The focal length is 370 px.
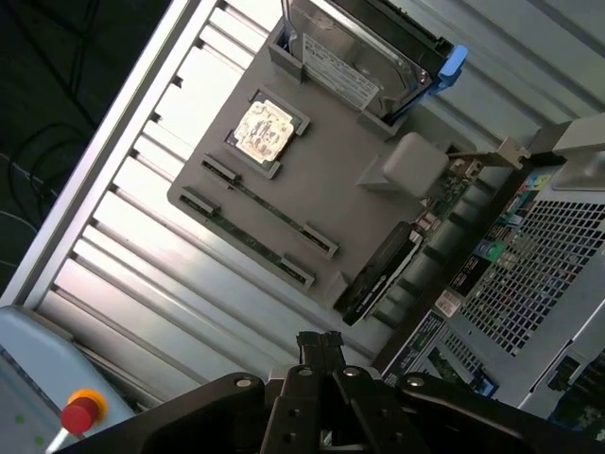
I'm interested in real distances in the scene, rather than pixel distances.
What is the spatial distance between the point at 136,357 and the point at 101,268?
9.9cm

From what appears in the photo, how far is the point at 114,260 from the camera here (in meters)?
0.369

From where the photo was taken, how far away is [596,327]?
0.638 feet

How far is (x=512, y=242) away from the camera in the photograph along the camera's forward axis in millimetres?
297

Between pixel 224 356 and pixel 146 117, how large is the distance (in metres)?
0.246

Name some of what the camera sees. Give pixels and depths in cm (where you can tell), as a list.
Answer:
- floor [57,86]
- square chip [265,130]: 32.9 cm

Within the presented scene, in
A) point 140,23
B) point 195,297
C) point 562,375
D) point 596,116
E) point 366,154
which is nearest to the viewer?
point 562,375

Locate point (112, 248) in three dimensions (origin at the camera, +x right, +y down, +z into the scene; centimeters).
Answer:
(-18.7, 1.6, 36.7)

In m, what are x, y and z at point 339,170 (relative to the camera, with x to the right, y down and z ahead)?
(0.035, -0.056, 0.345)

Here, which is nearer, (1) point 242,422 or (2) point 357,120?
(1) point 242,422

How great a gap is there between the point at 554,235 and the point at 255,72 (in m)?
0.274

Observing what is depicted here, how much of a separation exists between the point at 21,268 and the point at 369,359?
361 mm

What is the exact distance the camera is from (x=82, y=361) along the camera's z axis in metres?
0.344

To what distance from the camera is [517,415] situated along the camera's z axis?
87 mm

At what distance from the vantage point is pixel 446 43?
19.3 centimetres

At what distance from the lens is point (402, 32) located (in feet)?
0.628

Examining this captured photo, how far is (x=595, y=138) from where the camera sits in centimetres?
25.5

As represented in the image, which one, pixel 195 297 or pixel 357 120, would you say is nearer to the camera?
pixel 357 120
